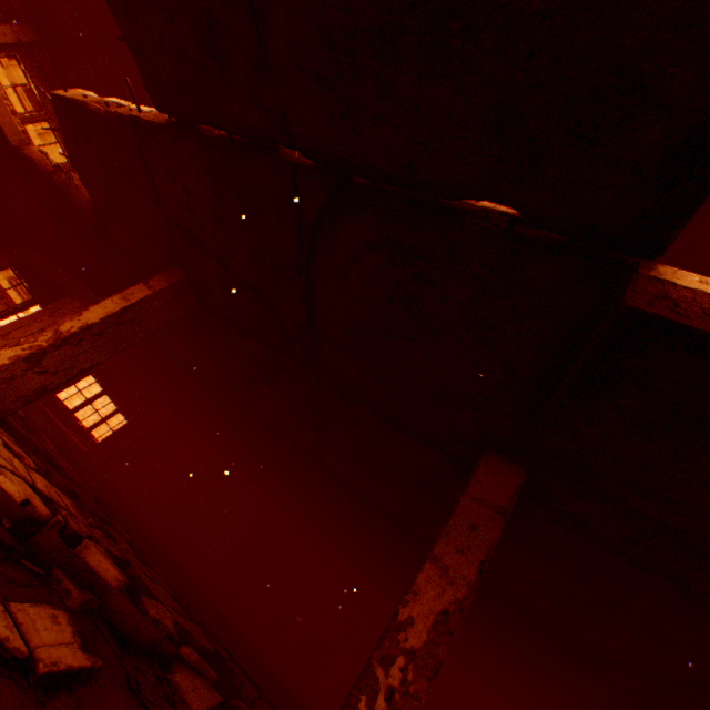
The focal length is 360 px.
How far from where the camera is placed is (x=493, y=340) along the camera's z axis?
2688mm

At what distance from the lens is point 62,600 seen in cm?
265

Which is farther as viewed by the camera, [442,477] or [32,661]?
[442,477]

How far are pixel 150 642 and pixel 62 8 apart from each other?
1288 cm

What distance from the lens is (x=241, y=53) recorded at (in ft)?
7.86

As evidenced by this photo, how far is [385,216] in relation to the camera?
2645 mm

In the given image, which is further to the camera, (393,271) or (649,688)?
(649,688)

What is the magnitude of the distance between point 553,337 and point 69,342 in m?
5.19

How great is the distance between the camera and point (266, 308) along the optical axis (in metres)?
4.36

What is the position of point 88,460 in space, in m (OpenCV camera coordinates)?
(-7.53, 2.99, 10.02)

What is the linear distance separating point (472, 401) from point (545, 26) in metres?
2.52

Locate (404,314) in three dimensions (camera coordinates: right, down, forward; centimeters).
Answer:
(43, -35, 309)

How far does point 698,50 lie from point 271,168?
2.66 m

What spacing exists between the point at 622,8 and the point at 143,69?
3637mm

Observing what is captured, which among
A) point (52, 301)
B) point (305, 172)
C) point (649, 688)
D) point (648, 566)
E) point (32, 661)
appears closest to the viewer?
point (32, 661)

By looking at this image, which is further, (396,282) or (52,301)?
(52,301)

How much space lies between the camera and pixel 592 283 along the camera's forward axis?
2.05m

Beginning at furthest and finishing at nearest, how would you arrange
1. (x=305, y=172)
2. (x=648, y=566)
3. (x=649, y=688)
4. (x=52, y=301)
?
(x=52, y=301) > (x=649, y=688) > (x=648, y=566) > (x=305, y=172)

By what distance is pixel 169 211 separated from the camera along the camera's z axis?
4492mm

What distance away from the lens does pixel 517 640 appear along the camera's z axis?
18.0 ft

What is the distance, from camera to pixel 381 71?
1.88 meters

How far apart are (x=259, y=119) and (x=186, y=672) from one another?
4500mm

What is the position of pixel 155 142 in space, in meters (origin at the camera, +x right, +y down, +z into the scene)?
(-2.14, -2.29, 3.82)
